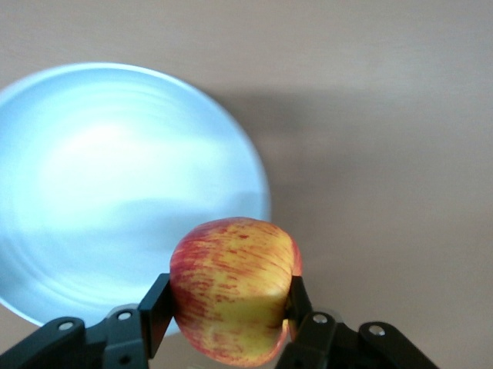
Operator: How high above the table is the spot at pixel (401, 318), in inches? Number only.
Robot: 0.0
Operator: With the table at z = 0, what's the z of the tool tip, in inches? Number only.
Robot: 3.4
